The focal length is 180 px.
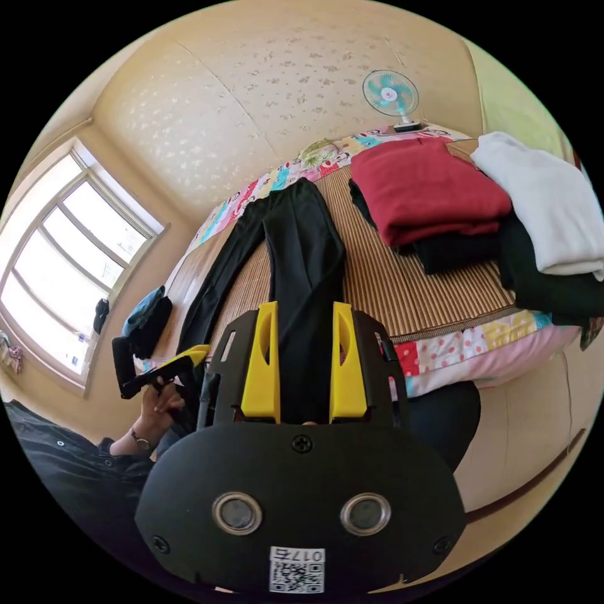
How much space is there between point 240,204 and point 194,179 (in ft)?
2.64

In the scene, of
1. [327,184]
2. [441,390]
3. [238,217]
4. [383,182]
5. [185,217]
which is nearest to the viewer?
[441,390]

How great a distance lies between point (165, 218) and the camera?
1.36 m

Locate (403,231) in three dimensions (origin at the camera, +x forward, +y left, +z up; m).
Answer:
(0.245, -0.164, 0.126)

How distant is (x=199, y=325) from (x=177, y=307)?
342 mm

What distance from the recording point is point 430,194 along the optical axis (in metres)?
0.21

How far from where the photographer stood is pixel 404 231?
0.24m

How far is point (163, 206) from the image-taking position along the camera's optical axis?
133.3 centimetres

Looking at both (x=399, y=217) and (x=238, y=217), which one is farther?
(x=238, y=217)

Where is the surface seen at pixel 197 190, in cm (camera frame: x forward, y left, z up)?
(131.2, 104.1, 116.6)

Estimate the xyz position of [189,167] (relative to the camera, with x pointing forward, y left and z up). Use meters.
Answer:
(1.102, 1.047, 1.302)

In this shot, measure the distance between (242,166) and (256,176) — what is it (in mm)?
155

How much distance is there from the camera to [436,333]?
0.721 feet

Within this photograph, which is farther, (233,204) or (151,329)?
(233,204)

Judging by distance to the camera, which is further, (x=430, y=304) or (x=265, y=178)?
(x=265, y=178)

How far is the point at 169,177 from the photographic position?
1140 millimetres

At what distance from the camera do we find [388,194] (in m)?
0.25

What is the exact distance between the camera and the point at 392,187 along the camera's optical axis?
0.25m

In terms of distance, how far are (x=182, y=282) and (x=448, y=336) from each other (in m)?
1.11

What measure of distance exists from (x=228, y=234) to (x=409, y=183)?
0.83m

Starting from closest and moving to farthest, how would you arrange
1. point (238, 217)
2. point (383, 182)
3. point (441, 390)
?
point (441, 390), point (383, 182), point (238, 217)

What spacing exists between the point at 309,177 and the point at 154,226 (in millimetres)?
1705

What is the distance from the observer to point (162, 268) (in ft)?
4.45
